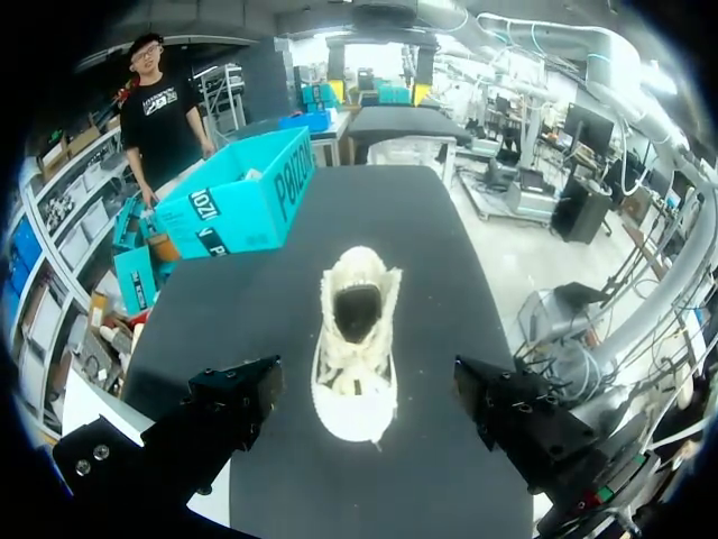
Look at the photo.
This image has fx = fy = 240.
**If you're looking at the shoebox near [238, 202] in the image and want to look at the shoe next, which way do you shift your gaze, right or left?**
right

**To slide the shoe toward the shoebox, which way should I push it, left or right, from the camera's view?**
left

**Ranked by vertical place in the image, with rank 1 nearest the top edge, which of the shoe or the insole has the lower-numbered rank?**
the insole

**Turn the image a quarter turn anticlockwise: which of the shoe or the shoebox is then nearer the right-hand edge?**
the shoe

